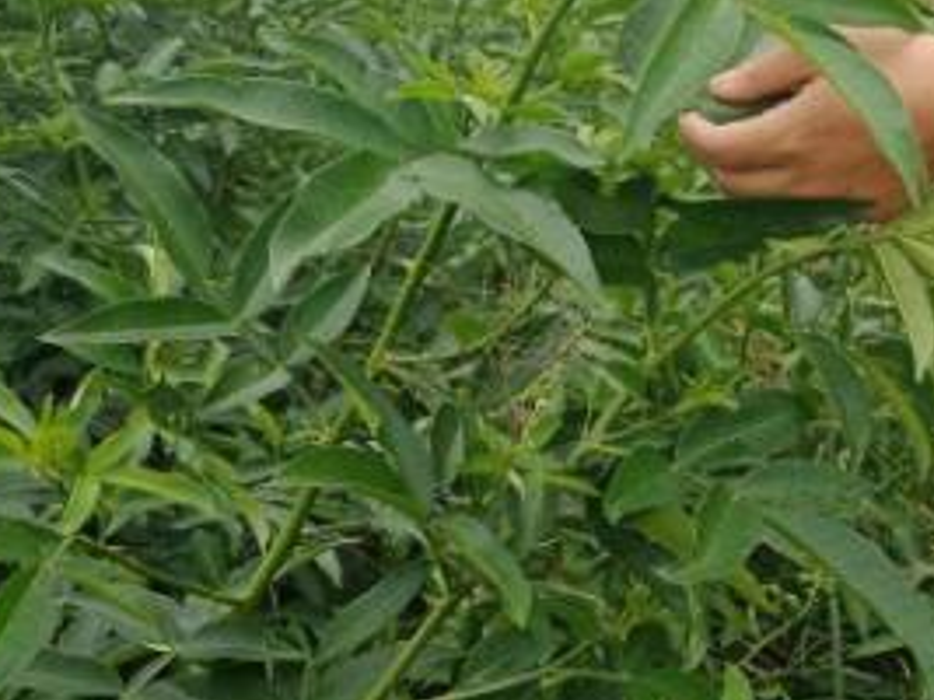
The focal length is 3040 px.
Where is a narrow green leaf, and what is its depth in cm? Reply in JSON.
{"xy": [274, 110], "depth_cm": 161.6}
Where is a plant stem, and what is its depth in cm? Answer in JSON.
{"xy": [442, 225], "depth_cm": 167.4}
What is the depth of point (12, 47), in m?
2.245
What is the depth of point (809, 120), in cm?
179.5
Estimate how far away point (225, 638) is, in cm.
175.8
